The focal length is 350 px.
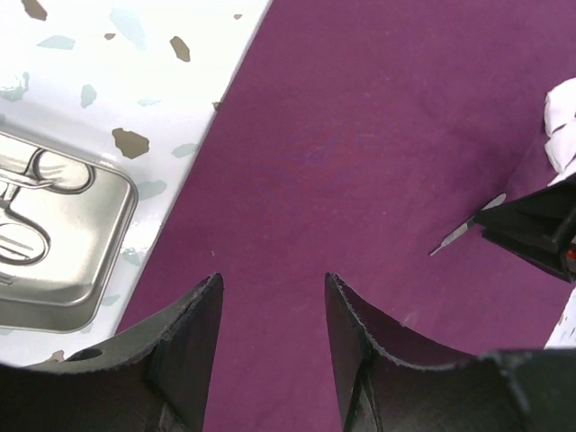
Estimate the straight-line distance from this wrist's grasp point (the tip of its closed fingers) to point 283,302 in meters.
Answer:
0.128

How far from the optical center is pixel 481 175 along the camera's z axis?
34.9 centimetres

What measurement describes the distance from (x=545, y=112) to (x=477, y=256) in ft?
0.562

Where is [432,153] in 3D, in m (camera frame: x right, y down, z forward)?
(0.121, -0.057, 0.305)

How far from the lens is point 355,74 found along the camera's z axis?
0.806 feet

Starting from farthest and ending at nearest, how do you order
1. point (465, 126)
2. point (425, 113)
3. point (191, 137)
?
point (465, 126) > point (425, 113) > point (191, 137)

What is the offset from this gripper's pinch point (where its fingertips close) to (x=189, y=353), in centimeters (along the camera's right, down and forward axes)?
(-2.0, 1.2, -5.4)

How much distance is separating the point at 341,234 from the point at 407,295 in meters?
0.115

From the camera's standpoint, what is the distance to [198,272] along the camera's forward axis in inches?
9.00

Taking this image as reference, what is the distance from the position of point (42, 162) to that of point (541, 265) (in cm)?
39.2

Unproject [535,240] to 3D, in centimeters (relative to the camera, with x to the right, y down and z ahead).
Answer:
(20.9, 1.9, 29.9)

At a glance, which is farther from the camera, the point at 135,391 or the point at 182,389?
the point at 182,389

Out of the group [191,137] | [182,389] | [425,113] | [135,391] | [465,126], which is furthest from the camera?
[465,126]

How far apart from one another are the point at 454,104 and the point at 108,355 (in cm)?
31.9

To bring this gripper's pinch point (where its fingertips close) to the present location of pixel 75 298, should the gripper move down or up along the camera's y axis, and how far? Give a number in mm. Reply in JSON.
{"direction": "down", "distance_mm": 21}

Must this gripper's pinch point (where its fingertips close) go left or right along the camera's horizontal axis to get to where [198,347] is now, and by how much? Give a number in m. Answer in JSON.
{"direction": "left", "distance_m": 0.020}

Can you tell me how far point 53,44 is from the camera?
163 millimetres

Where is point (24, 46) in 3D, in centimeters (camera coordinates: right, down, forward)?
(-12.3, -7.9, 15.9)

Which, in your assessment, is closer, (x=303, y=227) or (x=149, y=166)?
(x=149, y=166)

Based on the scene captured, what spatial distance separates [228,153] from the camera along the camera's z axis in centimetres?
21.7

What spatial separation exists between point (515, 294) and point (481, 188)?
0.190 meters

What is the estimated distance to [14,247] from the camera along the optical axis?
177 mm

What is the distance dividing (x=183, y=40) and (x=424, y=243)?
0.865 feet

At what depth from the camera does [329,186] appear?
0.857 ft

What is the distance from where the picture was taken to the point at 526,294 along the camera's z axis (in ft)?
1.542

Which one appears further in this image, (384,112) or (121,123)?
(384,112)

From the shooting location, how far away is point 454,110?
30.4 cm
